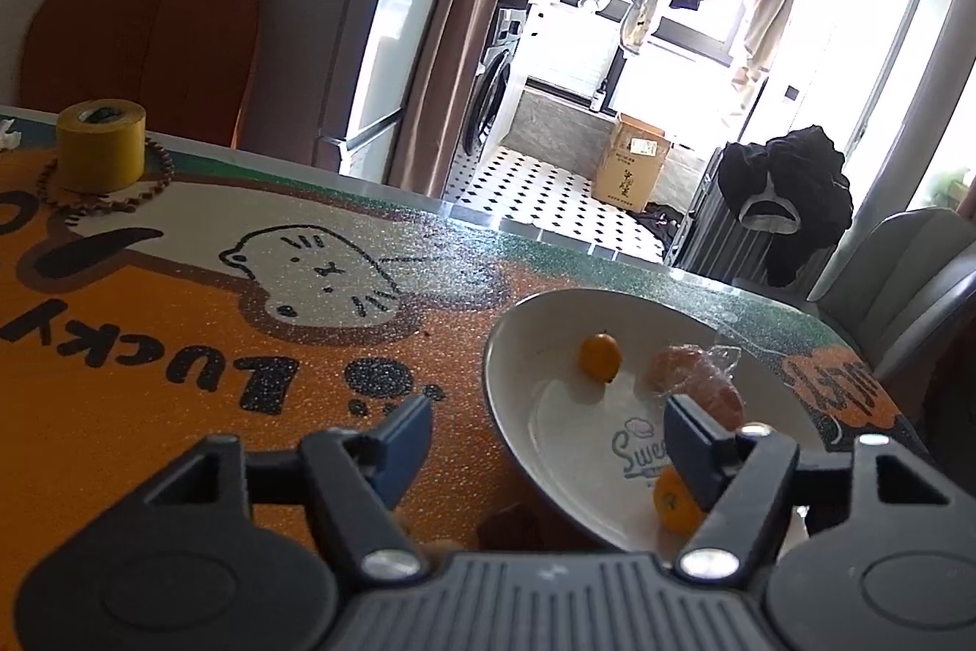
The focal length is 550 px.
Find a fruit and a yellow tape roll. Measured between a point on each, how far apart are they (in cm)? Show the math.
Fruit: at (600, 357), depth ≈ 31.5 cm
Yellow tape roll: at (99, 136), depth ≈ 27.9 cm
Gap in the image plane ≈ 37.8 cm
Depth gap = 31.5 - 27.9 = 3.6 cm
Straight-line distance = sqrt(gap in the image plane^2 + depth gap^2) = sqrt(37.8^2 + 3.6^2) = 38.0 cm
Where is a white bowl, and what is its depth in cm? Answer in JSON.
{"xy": [587, 440], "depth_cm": 27.5}
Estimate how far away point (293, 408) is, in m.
0.232
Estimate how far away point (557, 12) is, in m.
2.629
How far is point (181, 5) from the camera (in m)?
0.662
